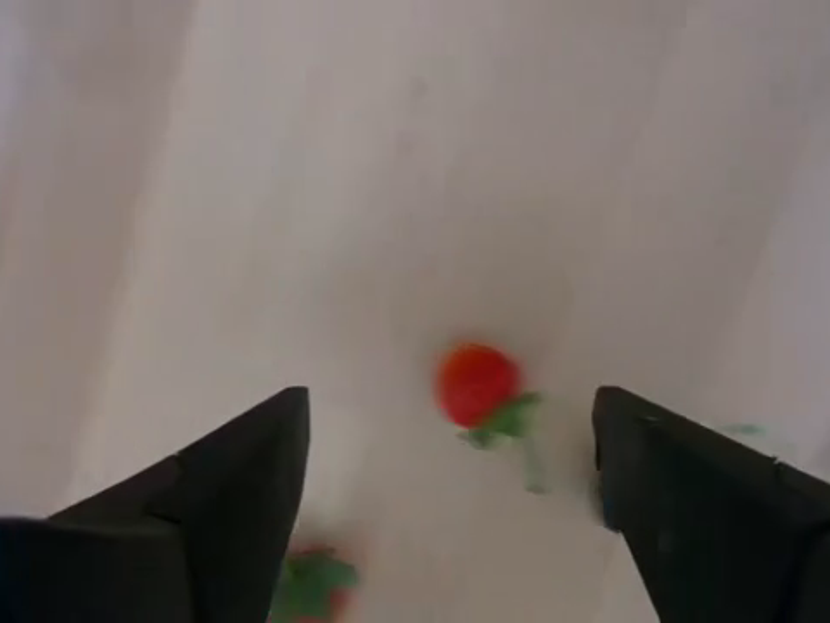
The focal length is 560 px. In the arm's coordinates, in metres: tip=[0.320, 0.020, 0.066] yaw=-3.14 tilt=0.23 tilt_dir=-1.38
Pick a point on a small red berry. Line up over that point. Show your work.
Small red berry: pixel (478, 381)
Where the gripper would land: (429, 349)
Error right in the picture ≈ 0.014 m
Error up in the picture ≈ -0.008 m
Picture right, in the arm's axes = (cos(yaw), sin(yaw)) = (cos(-3.14), sin(-3.14)) = (-1.000, -0.002)
Picture up, in the arm's axes = (-sin(yaw), cos(yaw)) = (0.002, -1.000)
Move = error right × picture right + error up × picture up = 0.014 × (-1.000, -0.002) + (-0.008) × (0.002, -1.000) = (-0.014, 0.008) m
Goal = tip + move = (0.320, 0.020) + (-0.014, 0.008) = (0.306, 0.028) m
Distance to move = √((-0.014)² + 0.008²) = 0.016 m
Already lined up (within 0.02 m)? 0.016 < 0.02, so yes
